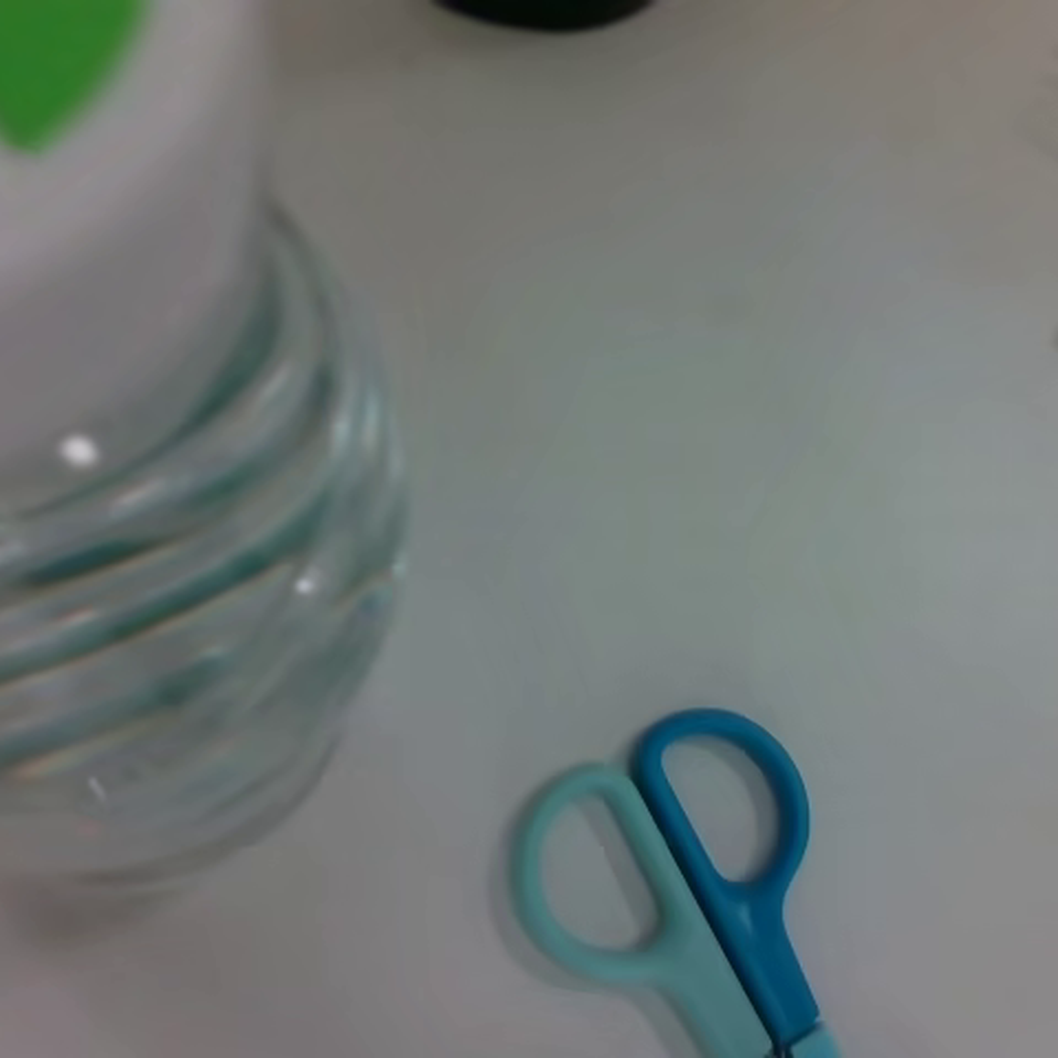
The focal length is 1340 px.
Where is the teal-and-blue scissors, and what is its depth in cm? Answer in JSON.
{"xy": [719, 957], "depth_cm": 22.2}
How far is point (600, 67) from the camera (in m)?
0.269
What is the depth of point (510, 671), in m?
0.231
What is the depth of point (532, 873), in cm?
22.0
